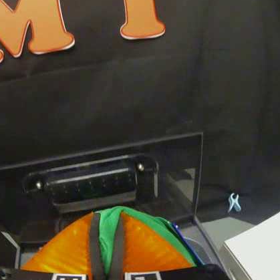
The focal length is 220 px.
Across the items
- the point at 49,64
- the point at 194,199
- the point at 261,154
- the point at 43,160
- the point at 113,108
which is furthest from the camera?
the point at 261,154

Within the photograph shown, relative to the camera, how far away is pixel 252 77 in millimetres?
804

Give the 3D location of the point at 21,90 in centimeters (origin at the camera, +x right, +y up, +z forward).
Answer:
(-40.2, 19.6, 65.5)

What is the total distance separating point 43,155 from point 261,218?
128.3cm

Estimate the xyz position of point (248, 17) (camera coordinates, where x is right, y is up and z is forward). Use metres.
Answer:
(0.469, 0.549, 0.679)

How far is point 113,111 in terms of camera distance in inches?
30.13

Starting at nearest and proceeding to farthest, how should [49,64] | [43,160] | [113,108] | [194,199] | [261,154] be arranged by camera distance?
[43,160]
[194,199]
[49,64]
[113,108]
[261,154]

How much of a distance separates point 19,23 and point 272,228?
3.264ft

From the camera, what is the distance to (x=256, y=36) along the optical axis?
720 millimetres

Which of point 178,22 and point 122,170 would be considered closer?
point 122,170

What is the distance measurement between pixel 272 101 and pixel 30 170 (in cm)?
95.8

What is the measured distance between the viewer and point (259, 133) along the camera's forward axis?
36.81 inches

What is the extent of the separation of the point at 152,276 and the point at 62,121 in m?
0.742

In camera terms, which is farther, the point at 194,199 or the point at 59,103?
the point at 59,103

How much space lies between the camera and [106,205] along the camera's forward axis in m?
0.345

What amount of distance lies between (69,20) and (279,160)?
1.129 meters

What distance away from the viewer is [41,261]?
0.079 metres

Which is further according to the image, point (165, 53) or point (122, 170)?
point (165, 53)

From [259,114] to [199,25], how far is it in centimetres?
50.8

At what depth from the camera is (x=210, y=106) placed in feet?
2.760

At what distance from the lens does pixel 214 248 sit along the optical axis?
350mm

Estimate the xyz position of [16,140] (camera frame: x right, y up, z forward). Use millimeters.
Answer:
(-469, -9, 743)

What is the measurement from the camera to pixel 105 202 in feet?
1.111
